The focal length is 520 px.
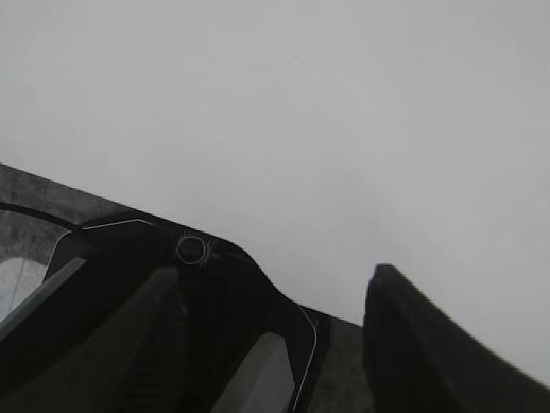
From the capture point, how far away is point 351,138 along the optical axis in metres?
0.35

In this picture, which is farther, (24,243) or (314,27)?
(24,243)

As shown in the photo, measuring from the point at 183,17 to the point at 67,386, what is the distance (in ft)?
1.09

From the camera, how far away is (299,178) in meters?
0.35

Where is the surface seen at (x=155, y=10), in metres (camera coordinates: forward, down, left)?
(0.365, -0.140, 0.085)

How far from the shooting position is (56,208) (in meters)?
1.19

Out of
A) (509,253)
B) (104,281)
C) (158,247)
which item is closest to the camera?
(509,253)

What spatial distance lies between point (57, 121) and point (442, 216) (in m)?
0.28

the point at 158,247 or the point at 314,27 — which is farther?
the point at 158,247

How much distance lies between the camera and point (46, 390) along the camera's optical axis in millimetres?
74

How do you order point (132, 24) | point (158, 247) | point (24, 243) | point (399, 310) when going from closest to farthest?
point (399, 310) < point (132, 24) < point (158, 247) < point (24, 243)

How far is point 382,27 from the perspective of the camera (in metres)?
0.35

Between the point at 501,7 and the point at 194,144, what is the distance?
0.22m

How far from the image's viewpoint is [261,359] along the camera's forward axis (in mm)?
853

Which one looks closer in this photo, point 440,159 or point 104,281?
point 440,159

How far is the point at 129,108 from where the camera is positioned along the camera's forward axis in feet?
1.20

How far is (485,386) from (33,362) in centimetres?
64.8

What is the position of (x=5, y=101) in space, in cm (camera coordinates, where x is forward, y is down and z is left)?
(37.8, -7.7, 19.6)

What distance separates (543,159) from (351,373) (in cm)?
83.3

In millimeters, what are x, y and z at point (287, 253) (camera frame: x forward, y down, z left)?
(351, 31, -8)

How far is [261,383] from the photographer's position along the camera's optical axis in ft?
2.68

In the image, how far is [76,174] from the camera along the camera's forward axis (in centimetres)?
37.4

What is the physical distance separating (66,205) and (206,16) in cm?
93.3
